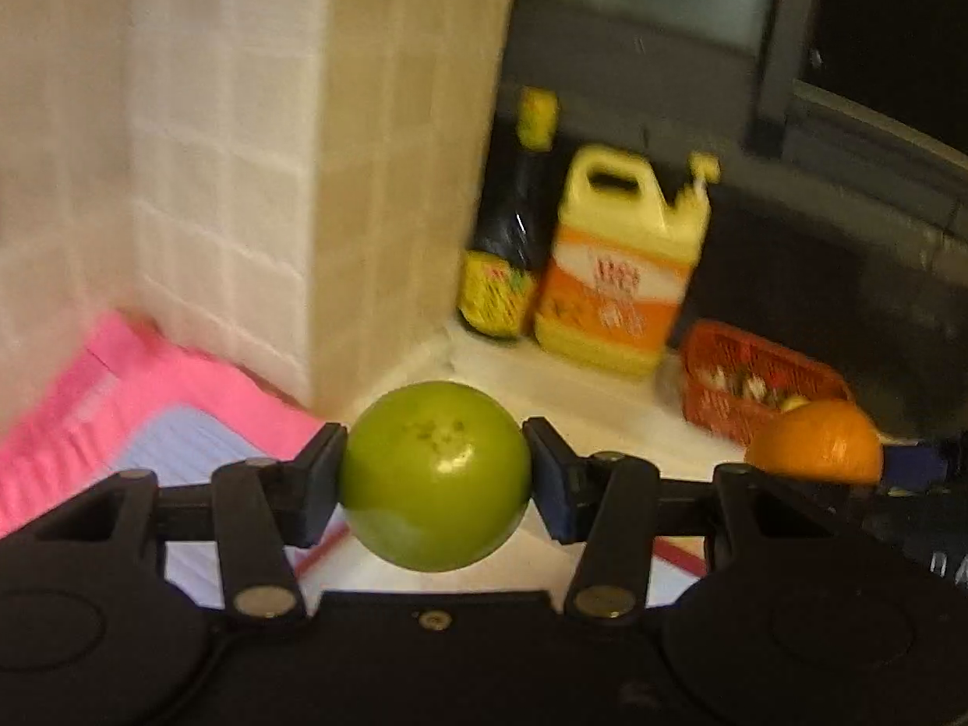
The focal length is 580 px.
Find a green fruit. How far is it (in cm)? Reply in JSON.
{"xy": [438, 463], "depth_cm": 12.1}
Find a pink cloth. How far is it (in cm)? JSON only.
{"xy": [126, 375], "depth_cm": 44.5}
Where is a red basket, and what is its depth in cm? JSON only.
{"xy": [711, 344], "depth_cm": 59.7}
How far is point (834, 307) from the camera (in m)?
0.515
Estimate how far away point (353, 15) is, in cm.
32.1
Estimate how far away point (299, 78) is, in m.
0.322
